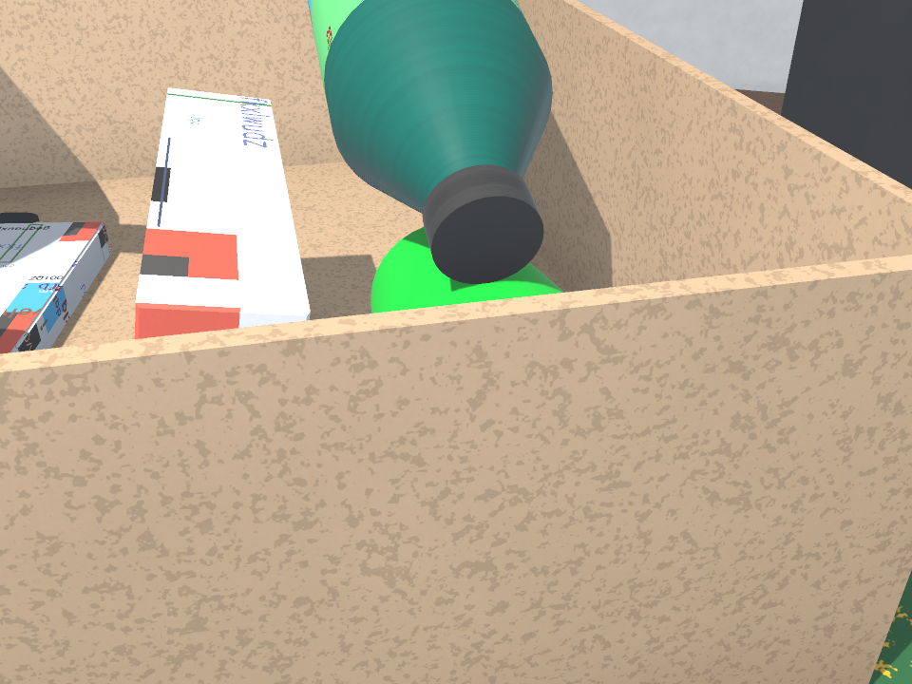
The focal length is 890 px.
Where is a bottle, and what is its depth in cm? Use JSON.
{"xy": [442, 119], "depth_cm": 23.8}
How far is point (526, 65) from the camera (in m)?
0.25
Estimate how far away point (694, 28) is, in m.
3.18
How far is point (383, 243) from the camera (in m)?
0.43
